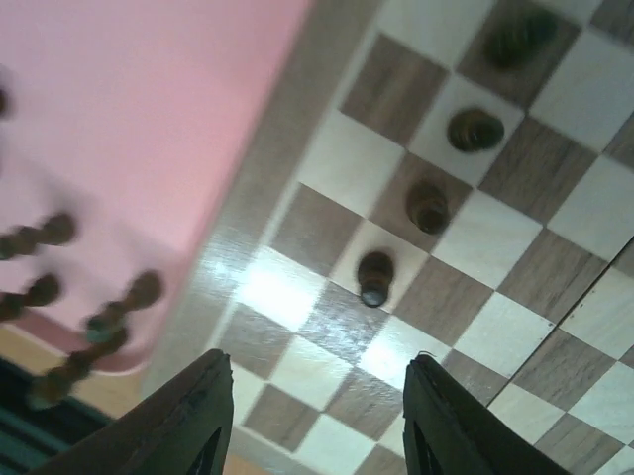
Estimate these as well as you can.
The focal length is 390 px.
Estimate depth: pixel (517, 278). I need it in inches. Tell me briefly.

Pixel (517, 278) lies at roughly 6.0 in from the camera.

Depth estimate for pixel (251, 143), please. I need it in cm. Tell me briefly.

From the lens, pixel (251, 143) is about 15.4 cm away.

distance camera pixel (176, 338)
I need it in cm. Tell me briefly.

The distance between the lens and pixel (176, 338) is 18.5 cm.

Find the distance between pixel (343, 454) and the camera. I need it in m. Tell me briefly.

Along the camera's viewing axis, pixel (343, 454) is 0.190 m out.

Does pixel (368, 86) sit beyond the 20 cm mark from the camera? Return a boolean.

False

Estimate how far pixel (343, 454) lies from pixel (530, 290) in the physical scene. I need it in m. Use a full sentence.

The direct distance between pixel (530, 290) and pixel (343, 454) works out to 0.118 m.

